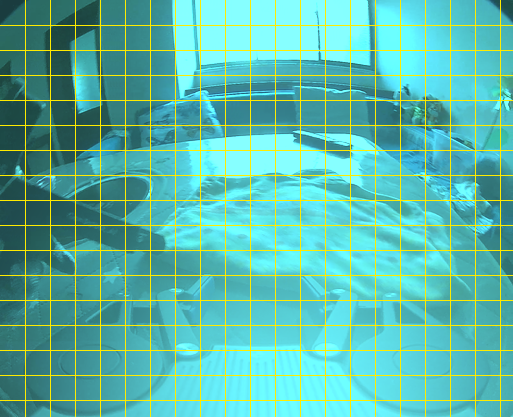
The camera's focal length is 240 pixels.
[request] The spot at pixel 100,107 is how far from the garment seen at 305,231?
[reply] 2.83 metres.
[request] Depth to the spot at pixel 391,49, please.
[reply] 1.72 metres.
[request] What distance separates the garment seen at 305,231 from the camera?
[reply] 0.22 metres.
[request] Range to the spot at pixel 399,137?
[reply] 1.68 metres.
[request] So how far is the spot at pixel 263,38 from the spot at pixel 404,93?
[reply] 1.64 metres.
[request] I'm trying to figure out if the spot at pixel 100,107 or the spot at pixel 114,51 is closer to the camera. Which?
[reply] The spot at pixel 114,51.
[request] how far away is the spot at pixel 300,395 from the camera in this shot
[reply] 0.04 metres.
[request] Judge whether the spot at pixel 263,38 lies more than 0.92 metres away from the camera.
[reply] Yep.
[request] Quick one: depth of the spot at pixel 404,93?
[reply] 1.59 metres.
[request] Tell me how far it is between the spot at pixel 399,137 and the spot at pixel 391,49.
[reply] 1.12 metres.
